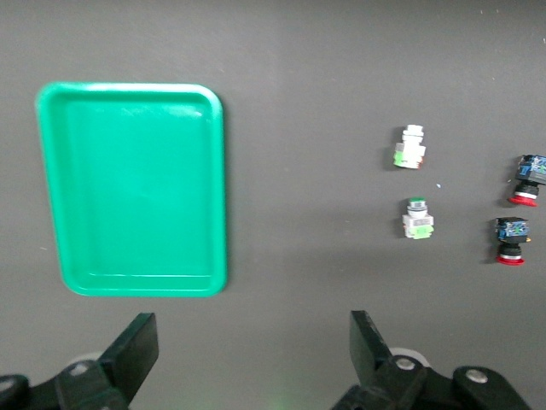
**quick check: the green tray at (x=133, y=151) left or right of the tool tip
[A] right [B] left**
[B] left

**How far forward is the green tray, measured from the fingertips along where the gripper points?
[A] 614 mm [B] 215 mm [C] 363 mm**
[C] 363 mm

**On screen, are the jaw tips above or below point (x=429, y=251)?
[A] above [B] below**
[B] below

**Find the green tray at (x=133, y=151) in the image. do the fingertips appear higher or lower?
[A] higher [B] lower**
[B] lower

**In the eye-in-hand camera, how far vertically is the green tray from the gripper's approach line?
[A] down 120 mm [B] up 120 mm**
[B] up 120 mm

